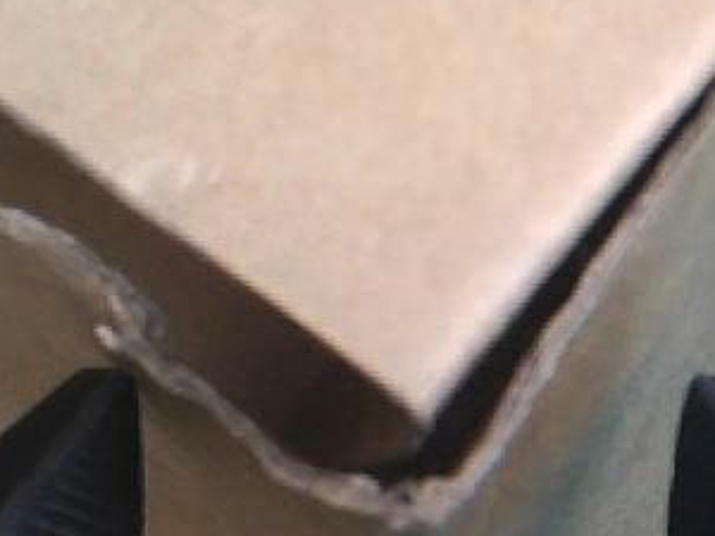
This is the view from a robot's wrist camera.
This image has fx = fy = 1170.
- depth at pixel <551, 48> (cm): 9.5
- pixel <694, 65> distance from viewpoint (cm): 9.3
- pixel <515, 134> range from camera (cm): 9.3
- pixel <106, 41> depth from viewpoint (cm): 10.4
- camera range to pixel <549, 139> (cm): 9.2
